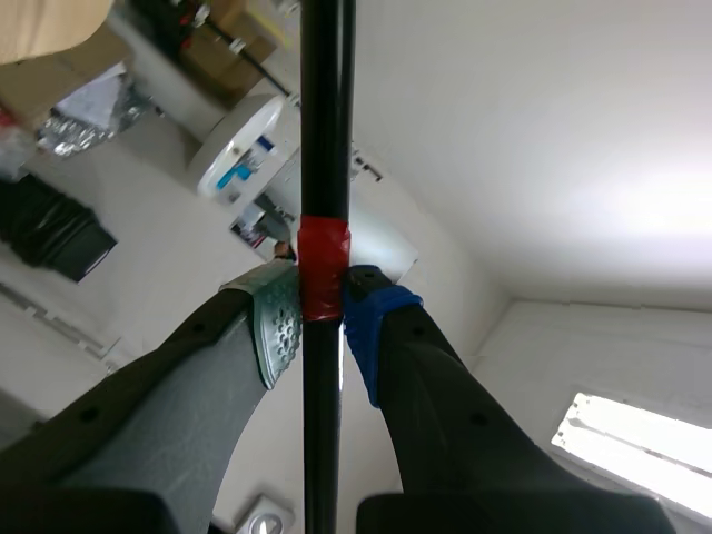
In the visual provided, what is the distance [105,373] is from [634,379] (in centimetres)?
245.7

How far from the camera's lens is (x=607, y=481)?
166.6 cm

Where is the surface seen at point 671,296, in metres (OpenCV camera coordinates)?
(1.344, 0.139, 1.874)

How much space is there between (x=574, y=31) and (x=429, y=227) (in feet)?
5.27

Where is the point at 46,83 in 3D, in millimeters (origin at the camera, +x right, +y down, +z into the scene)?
(-1082, -617, 1465)

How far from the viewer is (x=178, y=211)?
2.25m

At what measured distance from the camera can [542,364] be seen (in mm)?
2347

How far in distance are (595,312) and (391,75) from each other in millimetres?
1601

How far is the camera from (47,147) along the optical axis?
1639 mm

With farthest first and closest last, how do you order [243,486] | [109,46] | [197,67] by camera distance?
[243,486] > [197,67] > [109,46]

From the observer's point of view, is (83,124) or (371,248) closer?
(83,124)

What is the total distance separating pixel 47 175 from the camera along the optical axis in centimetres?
200.4

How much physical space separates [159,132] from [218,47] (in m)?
0.54

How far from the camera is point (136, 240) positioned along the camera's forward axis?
7.129 ft

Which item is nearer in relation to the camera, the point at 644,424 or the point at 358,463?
the point at 644,424

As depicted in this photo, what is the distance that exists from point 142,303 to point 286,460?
117.1 cm

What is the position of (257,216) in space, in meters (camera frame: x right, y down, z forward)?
(-0.573, -0.262, 2.368)

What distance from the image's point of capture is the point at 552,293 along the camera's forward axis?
99.55 inches

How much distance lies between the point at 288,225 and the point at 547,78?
1519 mm

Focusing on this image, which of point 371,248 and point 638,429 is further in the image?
point 371,248

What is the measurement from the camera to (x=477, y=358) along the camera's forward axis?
283.1 cm

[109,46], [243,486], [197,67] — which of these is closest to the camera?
[109,46]

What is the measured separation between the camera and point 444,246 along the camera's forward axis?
2795 millimetres
